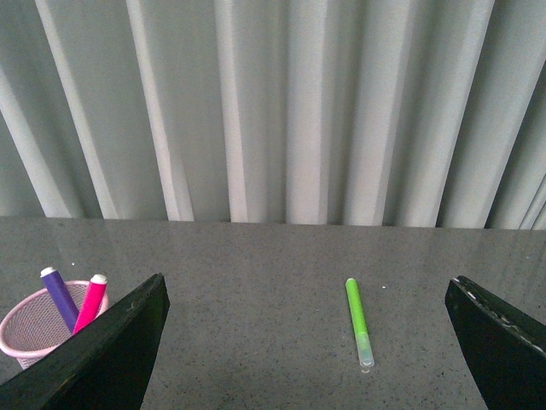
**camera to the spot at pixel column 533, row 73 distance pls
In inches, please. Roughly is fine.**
19 inches

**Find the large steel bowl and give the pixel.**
not found

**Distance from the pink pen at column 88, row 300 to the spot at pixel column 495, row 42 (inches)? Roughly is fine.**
24 inches

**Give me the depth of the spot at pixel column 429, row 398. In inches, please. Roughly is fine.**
13 inches

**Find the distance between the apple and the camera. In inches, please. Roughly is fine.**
no apple in view

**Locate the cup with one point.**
column 35, row 330

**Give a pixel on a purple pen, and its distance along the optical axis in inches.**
column 59, row 296, 13 inches

